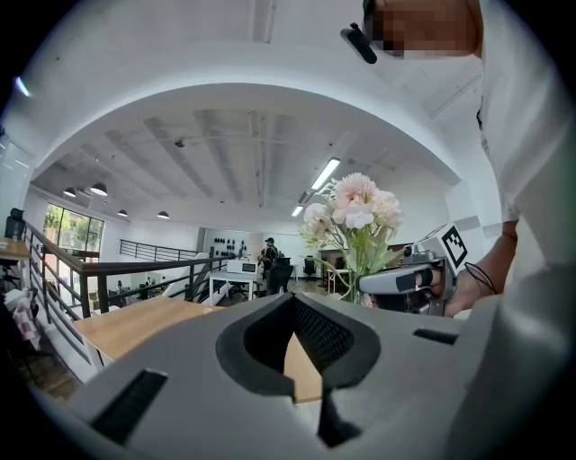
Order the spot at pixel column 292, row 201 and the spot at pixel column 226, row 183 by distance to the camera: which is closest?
the spot at pixel column 226, row 183

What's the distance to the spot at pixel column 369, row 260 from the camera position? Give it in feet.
0.6 feet

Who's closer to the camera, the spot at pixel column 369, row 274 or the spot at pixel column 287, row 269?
the spot at pixel column 369, row 274

